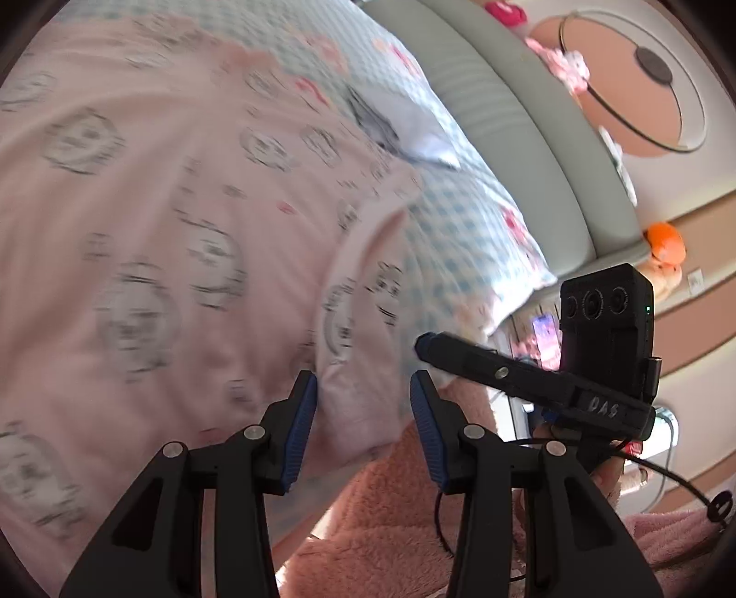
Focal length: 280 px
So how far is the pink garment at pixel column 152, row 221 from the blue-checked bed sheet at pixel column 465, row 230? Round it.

Approximately 36cm

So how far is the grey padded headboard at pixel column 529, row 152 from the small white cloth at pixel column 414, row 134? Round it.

Approximately 54cm

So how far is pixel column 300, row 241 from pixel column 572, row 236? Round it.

Approximately 82cm

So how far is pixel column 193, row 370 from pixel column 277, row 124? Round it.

Approximately 19cm

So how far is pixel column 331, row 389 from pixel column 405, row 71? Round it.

Approximately 71cm

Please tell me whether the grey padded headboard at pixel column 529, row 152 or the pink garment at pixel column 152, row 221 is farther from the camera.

The grey padded headboard

